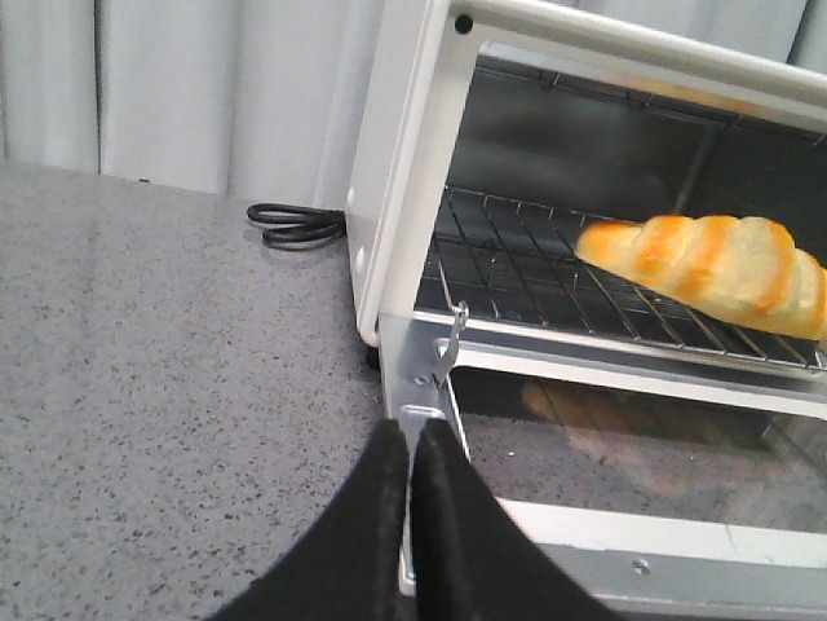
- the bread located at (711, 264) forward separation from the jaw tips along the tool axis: 0.209 metres.
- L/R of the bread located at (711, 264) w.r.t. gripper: Right.
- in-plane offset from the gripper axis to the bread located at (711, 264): Right: 0.154 metres; down: 0.033 metres.
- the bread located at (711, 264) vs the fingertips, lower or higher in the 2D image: Higher.
